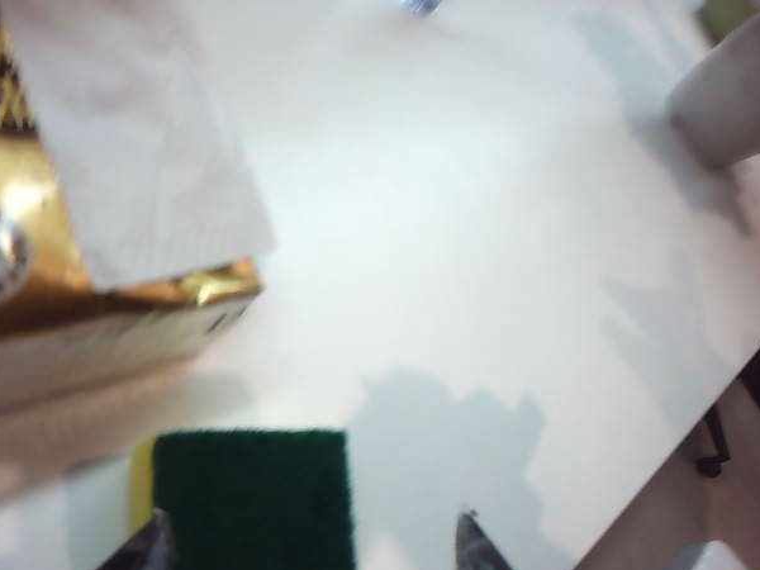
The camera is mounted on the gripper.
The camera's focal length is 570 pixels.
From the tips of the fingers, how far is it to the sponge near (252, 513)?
About 0.092 meters.
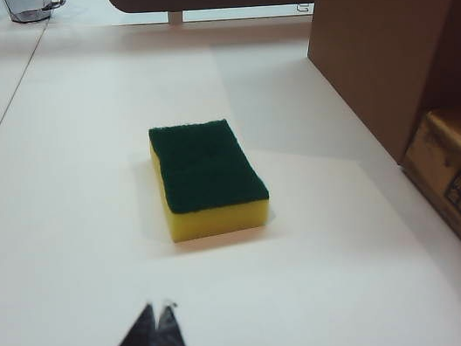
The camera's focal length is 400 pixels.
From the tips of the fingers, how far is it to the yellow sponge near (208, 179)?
About 0.190 meters.
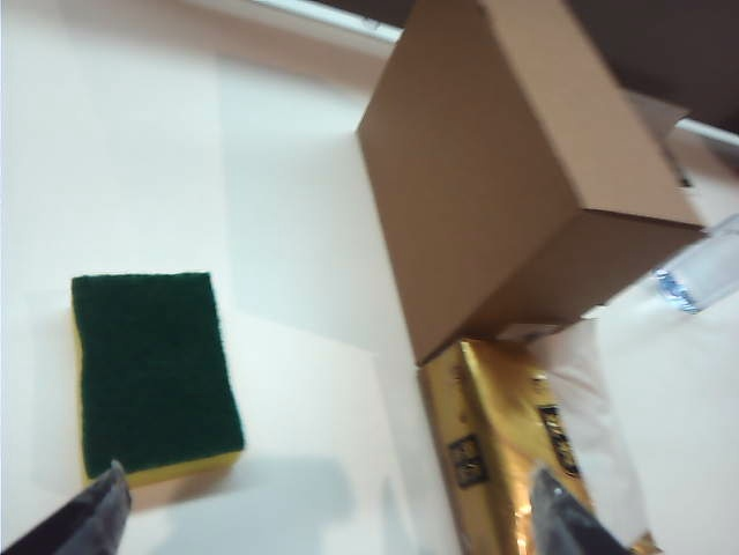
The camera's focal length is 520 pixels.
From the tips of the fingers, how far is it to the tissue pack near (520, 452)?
About 0.218 meters.
